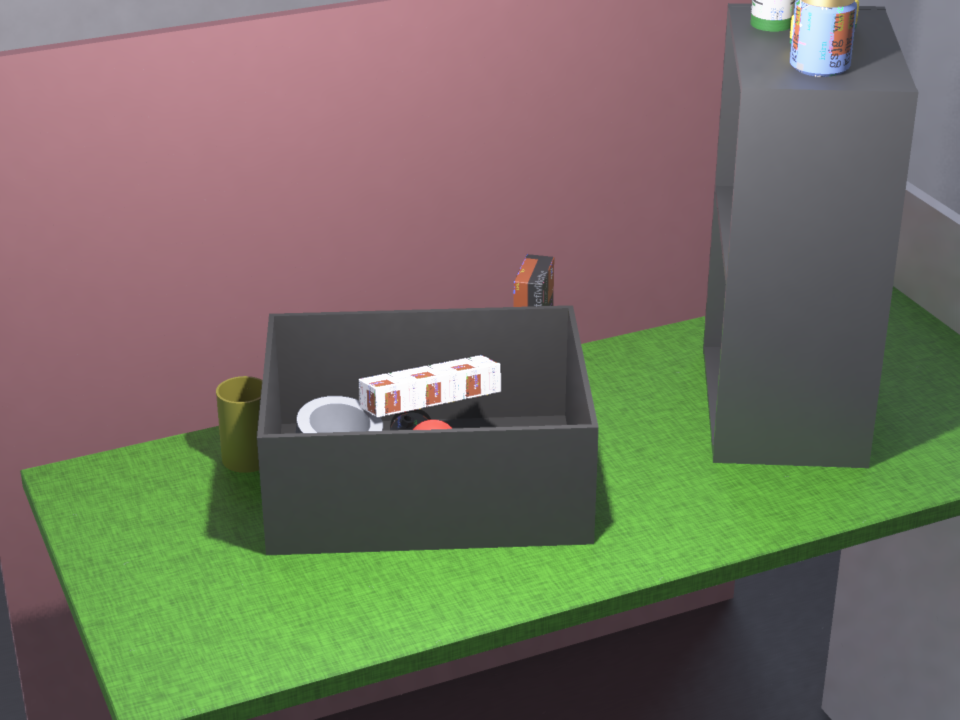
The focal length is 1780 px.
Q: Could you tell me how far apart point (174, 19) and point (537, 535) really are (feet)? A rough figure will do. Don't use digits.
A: Nine feet.
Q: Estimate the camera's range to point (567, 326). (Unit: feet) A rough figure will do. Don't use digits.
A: Eight feet.
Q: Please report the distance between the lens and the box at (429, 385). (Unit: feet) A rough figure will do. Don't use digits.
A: Seven feet.
